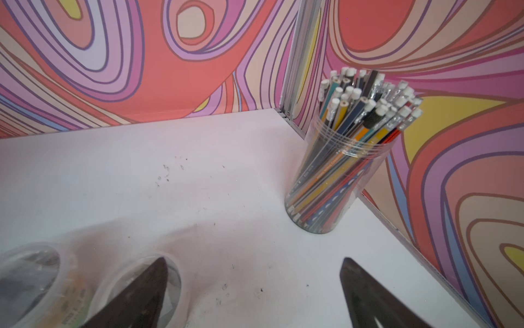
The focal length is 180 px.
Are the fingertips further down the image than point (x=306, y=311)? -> no
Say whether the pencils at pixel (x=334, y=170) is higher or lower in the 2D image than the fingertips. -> higher
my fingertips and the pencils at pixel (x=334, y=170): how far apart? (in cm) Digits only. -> 14.6
